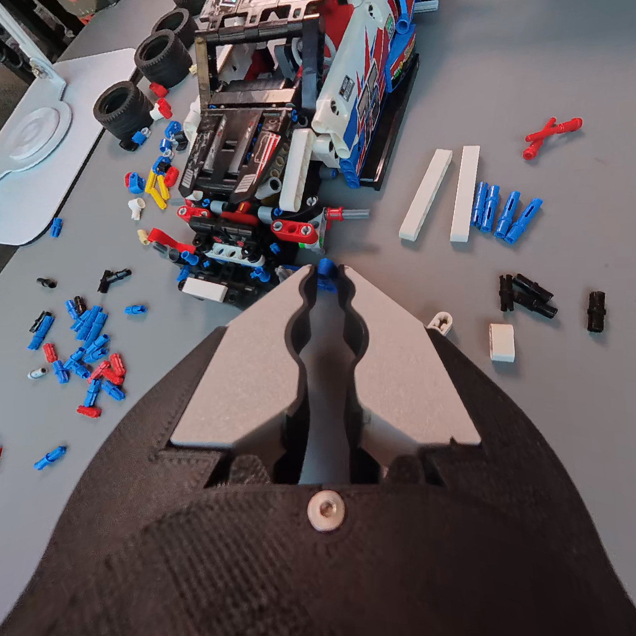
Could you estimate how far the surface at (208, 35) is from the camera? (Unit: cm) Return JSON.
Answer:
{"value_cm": 15.0}
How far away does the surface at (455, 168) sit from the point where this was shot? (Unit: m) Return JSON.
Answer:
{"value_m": 0.160}
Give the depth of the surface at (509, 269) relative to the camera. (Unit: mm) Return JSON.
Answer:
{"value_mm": 137}
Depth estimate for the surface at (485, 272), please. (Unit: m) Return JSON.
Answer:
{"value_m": 0.141}
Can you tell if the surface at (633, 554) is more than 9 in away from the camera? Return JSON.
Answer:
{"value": false}
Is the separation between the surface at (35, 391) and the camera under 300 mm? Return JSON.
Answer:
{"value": true}
